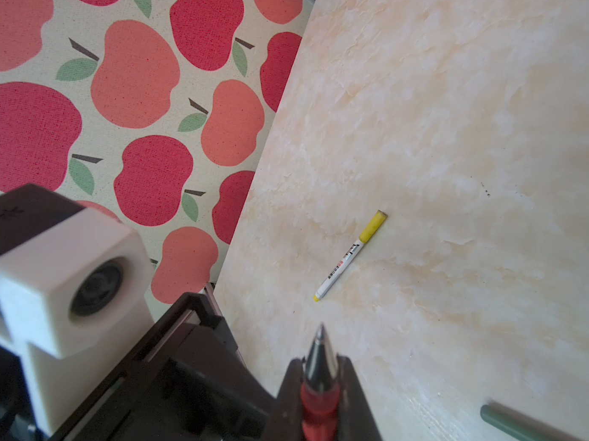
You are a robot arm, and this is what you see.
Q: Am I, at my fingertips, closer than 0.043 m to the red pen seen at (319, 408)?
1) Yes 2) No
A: 1) Yes
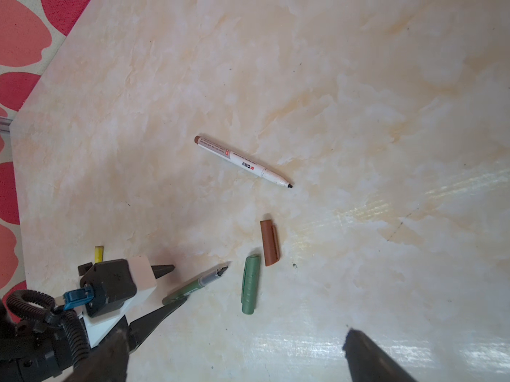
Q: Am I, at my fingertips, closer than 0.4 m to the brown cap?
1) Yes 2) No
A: 1) Yes
